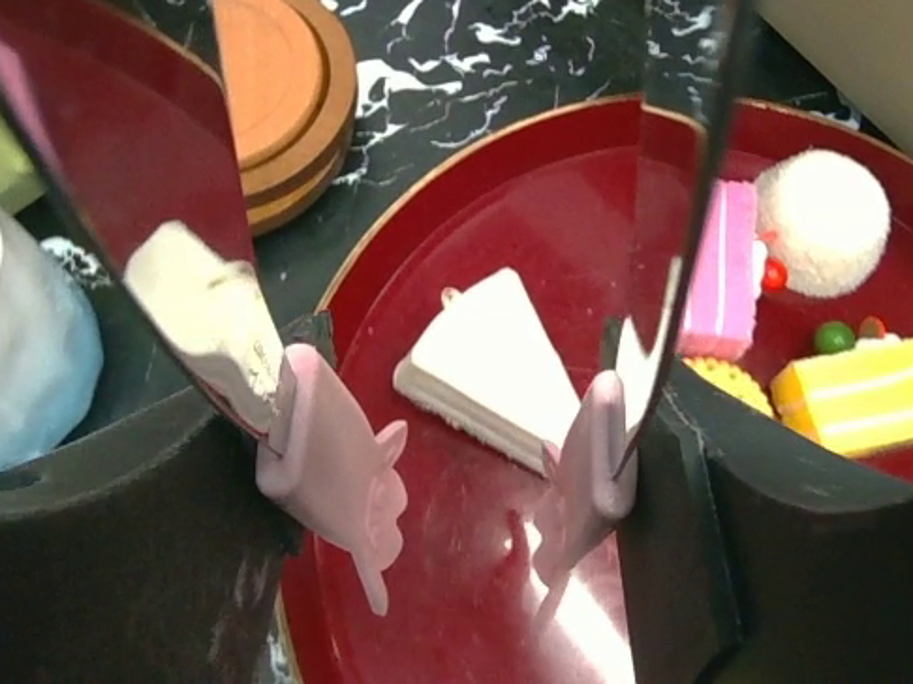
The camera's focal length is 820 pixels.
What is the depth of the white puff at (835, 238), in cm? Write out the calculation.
Physical span ≈ 5.4 cm
Opposite edges: (792, 157), (859, 283)
Span in pixels = sqrt((859 - 792)^2 + (283 - 157)^2) = 143 px
Distance = focal length * physical span / span in pixels = 820 * 5.4 / 143 = 31.0 cm
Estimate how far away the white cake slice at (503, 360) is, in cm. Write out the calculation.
Physical span ≈ 4.7 cm
Opposite edges: (464, 430), (534, 308)
Span in pixels = sqrt((534 - 464)^2 + (430 - 308)^2) = 141 px
Distance = focal length * physical span / span in pixels = 820 * 4.7 / 141 = 27.3 cm
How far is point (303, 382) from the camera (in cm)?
10.9
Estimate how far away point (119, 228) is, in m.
0.068
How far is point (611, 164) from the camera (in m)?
0.344
